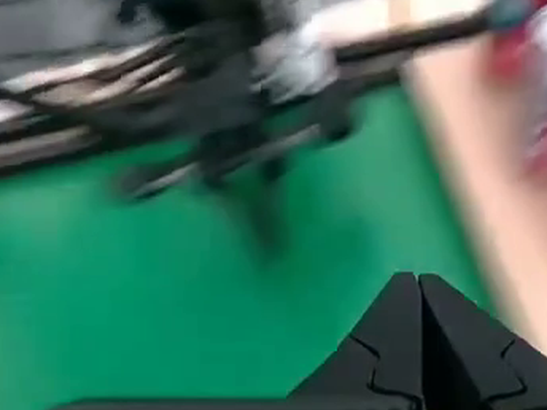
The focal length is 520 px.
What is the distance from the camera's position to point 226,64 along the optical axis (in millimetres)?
332

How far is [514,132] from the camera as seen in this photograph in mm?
397

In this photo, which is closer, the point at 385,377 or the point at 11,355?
the point at 385,377

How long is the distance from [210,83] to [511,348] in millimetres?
286

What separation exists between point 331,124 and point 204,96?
9.8cm

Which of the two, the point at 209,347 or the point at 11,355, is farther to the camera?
the point at 11,355

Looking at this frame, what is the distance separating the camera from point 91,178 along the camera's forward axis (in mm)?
558

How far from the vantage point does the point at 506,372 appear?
0.060 meters

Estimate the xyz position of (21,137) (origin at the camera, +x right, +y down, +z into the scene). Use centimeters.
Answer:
(-26.4, -7.2, 60.7)

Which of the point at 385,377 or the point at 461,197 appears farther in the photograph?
the point at 461,197

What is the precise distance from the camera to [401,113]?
0.506m

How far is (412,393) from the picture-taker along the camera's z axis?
2.30 inches

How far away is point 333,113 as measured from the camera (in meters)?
0.377

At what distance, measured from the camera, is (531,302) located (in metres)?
0.315

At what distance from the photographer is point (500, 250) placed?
13.49 inches

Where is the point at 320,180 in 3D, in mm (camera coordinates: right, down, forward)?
(45, -23, 482)

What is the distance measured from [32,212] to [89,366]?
19.1 centimetres

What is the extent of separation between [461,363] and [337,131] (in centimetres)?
32.9

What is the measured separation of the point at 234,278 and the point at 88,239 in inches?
6.08

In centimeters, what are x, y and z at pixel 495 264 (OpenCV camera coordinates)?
(15.4, 4.2, 34.0)

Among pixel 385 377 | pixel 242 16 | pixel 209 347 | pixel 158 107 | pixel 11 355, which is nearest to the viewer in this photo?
pixel 385 377

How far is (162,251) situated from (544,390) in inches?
17.41

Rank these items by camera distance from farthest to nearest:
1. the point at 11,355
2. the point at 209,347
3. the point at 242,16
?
the point at 11,355 > the point at 209,347 > the point at 242,16
